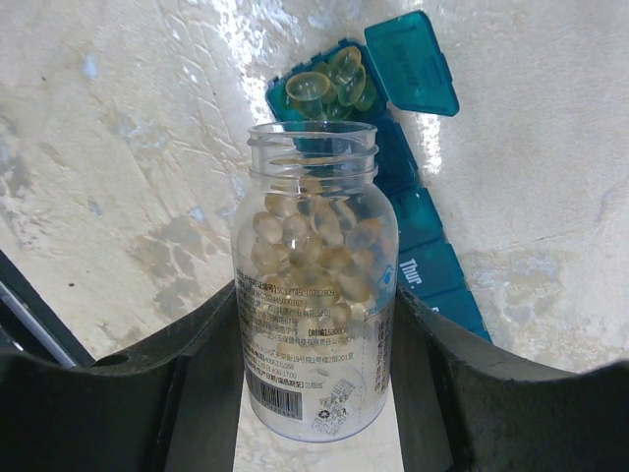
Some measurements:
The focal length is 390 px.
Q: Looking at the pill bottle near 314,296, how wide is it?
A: 1.9 inches wide.
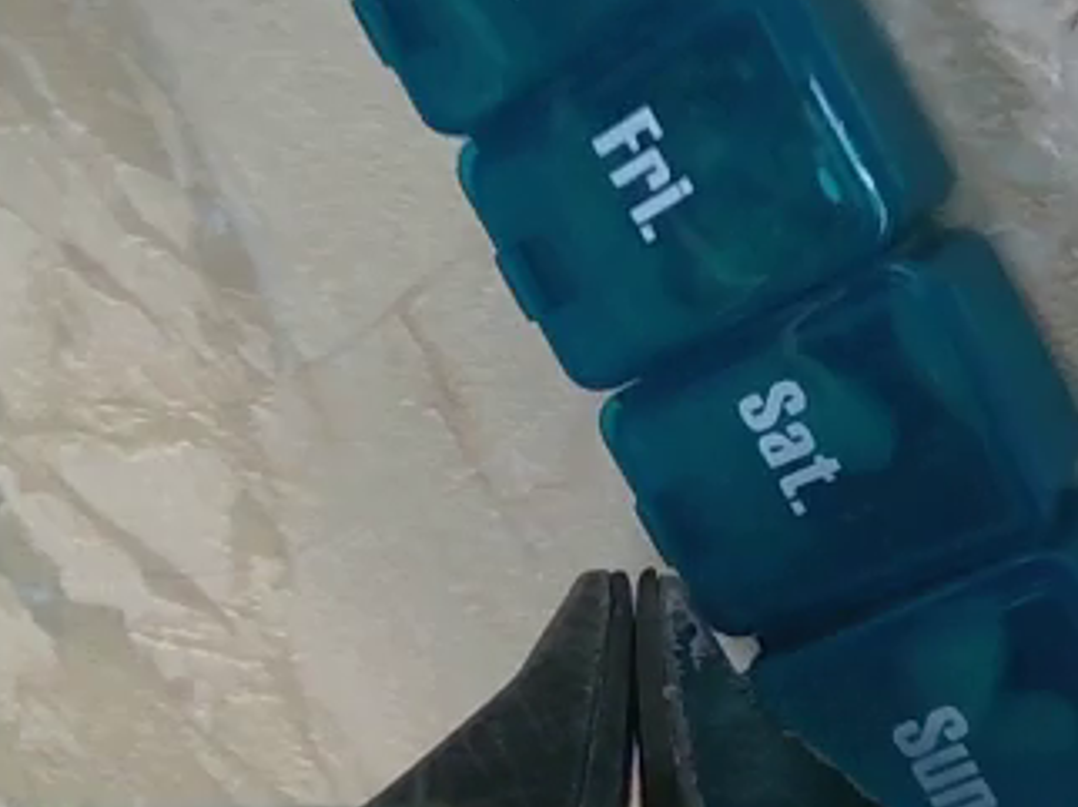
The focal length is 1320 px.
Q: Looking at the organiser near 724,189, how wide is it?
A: 1.0 inches wide.
